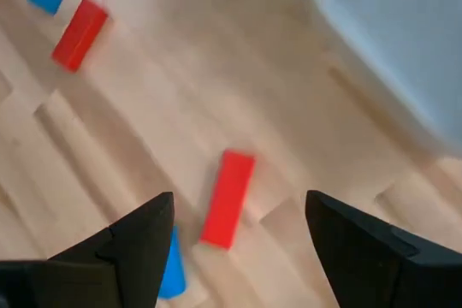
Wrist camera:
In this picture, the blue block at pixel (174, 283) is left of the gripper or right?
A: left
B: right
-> A
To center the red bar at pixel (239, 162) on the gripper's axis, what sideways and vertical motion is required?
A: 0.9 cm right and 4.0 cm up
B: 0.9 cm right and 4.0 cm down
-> B
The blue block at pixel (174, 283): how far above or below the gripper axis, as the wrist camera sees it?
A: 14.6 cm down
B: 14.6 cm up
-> A
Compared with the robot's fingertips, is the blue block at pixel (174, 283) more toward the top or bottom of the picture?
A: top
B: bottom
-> B
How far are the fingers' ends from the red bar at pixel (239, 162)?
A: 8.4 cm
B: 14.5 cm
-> B
